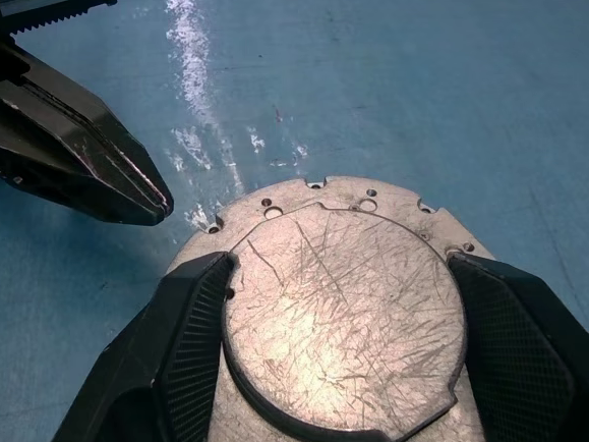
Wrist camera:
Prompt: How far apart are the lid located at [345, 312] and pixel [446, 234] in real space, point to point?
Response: 3.7 cm

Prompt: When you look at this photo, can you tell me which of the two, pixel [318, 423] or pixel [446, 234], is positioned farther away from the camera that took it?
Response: pixel [446, 234]

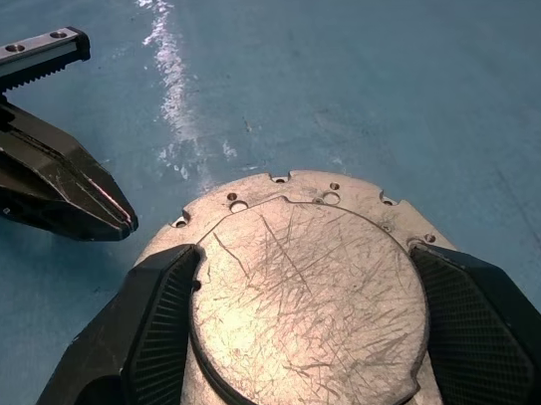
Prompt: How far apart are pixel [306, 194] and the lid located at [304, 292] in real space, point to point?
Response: 3.4 cm

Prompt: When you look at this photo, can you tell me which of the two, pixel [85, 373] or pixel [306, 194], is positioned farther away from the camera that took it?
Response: pixel [306, 194]

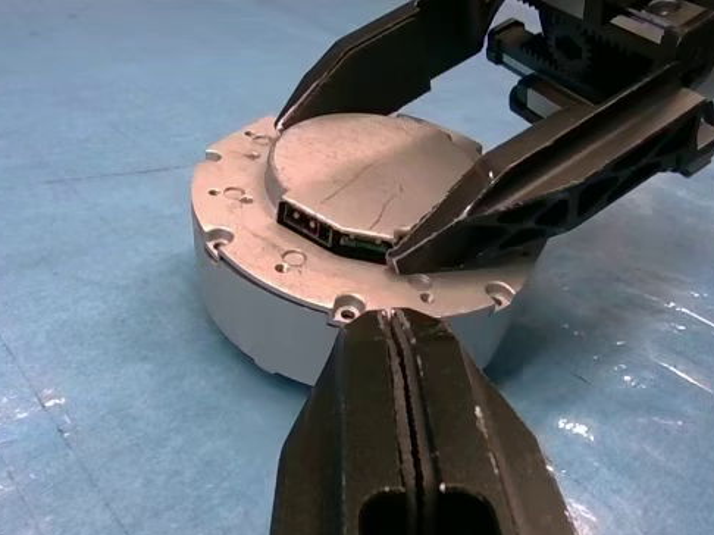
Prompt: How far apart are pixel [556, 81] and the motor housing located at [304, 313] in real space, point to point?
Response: 9.9 cm

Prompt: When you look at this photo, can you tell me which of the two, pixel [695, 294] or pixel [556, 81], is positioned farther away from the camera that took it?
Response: pixel [695, 294]

